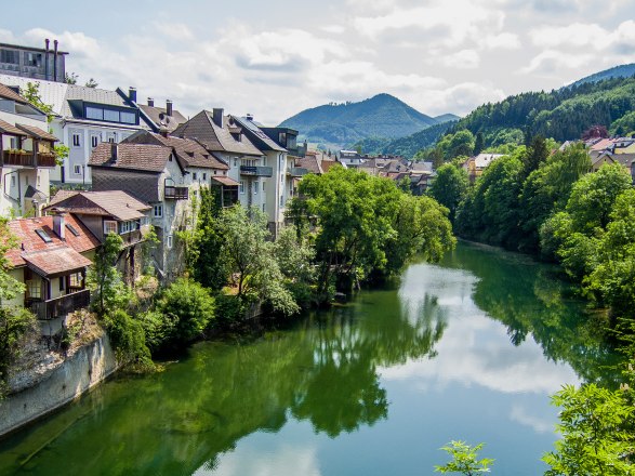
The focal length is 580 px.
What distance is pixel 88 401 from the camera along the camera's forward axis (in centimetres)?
2401

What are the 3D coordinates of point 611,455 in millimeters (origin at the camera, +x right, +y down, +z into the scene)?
(4716, 3494, 9219)

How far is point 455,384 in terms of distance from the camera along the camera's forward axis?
28793mm

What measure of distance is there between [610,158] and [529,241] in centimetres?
1547

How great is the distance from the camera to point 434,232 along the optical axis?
5211 centimetres

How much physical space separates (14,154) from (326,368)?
18660 mm

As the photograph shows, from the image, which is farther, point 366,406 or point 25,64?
point 25,64

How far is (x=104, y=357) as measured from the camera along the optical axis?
2605 cm

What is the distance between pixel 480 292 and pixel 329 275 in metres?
14.9

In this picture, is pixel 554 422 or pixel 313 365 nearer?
pixel 554 422

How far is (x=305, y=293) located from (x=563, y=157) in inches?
1641

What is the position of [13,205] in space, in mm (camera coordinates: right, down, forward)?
(-15021, -1631, 29246)

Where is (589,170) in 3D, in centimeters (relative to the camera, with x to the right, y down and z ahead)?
(3051, -760, 6470)

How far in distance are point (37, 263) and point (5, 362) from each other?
3798mm

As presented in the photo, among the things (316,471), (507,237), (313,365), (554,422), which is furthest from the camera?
(507,237)

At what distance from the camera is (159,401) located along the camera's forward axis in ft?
82.4

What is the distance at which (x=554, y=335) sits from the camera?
121ft

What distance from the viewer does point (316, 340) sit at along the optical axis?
34764 millimetres

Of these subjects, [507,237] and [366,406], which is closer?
[366,406]

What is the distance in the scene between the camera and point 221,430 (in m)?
23.5

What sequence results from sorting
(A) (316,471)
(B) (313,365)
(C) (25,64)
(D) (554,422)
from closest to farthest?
(A) (316,471) < (D) (554,422) < (B) (313,365) < (C) (25,64)

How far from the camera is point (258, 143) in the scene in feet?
153

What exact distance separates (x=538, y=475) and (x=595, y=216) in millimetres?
34599
